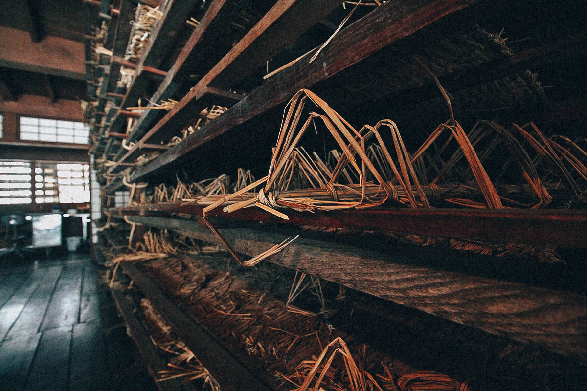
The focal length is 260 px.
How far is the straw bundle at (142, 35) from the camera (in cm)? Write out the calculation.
Edges: (150, 6), (135, 61)
True span ≈ 33.7 cm
Apparent span = √((150 - 135)² + (61 - 6)²) = 57 px
Depth = focal length × true span / apparent span = 260 × 33.7 / 57 = 153.7 cm
